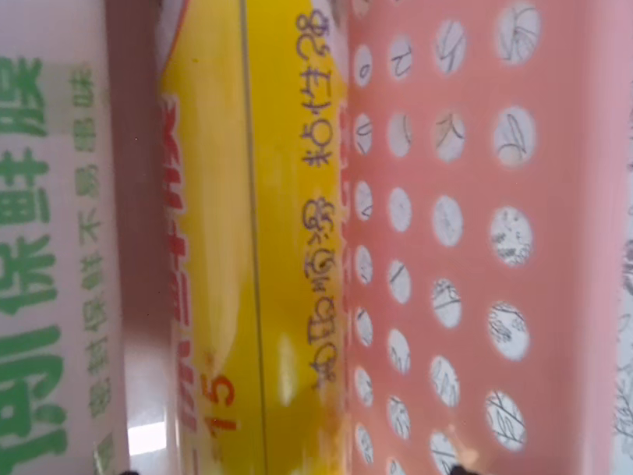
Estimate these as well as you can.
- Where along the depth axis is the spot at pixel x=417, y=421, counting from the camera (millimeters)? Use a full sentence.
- The camera is separated from the spot at pixel x=417, y=421 by 113mm.
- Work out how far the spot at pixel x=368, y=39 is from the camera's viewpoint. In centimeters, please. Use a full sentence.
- From the lens, the spot at pixel x=368, y=39 is about 10.8cm away.
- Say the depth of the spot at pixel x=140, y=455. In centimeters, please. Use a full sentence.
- The depth of the spot at pixel x=140, y=455 is 13.0cm.
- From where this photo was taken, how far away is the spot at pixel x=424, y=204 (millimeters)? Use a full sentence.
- The z-distance from the camera to the spot at pixel x=424, y=204 is 102mm.
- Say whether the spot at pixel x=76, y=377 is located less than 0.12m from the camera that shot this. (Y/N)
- Y
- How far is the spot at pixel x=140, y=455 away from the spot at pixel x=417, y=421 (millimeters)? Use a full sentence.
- The spot at pixel x=417, y=421 lies at a distance from the spot at pixel x=140, y=455 of about 67mm.
